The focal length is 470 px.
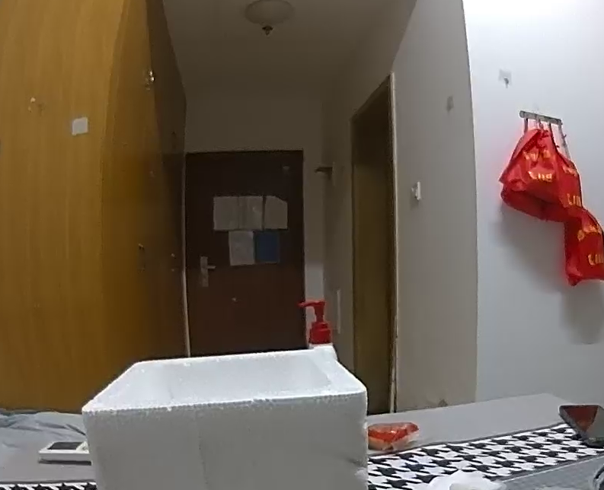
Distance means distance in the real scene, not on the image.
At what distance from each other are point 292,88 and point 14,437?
11.623ft

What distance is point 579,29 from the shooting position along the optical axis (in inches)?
66.80

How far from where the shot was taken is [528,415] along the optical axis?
654 millimetres

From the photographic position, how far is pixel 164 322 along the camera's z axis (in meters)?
2.780

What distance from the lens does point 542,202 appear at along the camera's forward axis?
1.513m

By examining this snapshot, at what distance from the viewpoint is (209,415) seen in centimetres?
25.5

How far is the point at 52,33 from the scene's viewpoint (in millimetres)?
1487

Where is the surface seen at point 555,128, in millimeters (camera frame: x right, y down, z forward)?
(964, -513, 1631)

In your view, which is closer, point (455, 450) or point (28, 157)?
point (455, 450)

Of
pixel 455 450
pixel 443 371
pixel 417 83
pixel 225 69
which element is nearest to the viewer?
pixel 455 450

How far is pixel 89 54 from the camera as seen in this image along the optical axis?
1.505m

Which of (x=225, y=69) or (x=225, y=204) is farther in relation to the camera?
(x=225, y=204)

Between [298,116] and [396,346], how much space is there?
2.612m

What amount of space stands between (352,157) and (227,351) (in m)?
1.993

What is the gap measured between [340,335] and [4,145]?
8.862 ft

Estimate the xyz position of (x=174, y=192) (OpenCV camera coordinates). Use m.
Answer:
(-0.963, -0.426, 3.487)

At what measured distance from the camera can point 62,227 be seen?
4.783 feet

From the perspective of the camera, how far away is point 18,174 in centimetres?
144.3

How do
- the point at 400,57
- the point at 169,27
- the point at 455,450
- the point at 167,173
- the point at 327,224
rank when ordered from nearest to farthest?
the point at 455,450 → the point at 400,57 → the point at 169,27 → the point at 167,173 → the point at 327,224

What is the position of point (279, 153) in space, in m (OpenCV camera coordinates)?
(-0.208, -0.833, 4.182)

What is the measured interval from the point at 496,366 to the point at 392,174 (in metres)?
1.207

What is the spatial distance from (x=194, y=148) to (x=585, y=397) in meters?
3.578
